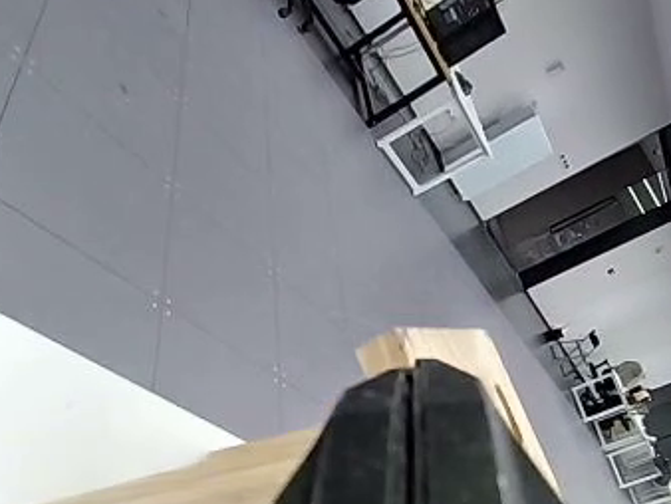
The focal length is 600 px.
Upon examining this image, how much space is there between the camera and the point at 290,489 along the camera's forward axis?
2.60 inches

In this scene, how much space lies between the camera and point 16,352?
40.4 centimetres

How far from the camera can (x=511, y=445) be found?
6.6 cm

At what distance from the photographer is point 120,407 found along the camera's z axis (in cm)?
44.9

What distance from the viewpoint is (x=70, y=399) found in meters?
0.41
